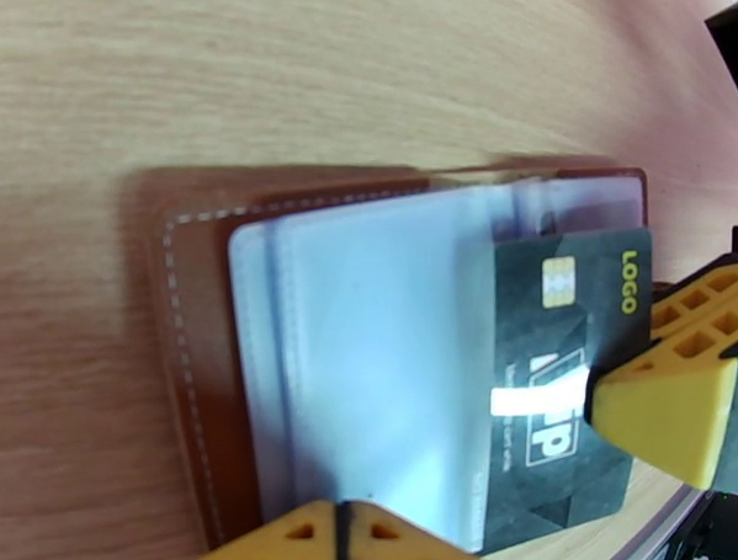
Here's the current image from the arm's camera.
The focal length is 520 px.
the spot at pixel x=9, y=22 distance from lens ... 2.2 in.
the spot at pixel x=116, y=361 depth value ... 2.9 in.
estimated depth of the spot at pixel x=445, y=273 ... 4.0 in.
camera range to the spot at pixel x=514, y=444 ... 4.6 in.
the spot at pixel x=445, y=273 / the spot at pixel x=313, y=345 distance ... 1.2 in.
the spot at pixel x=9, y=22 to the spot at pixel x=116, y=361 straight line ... 2.2 in.
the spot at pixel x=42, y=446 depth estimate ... 2.6 in.
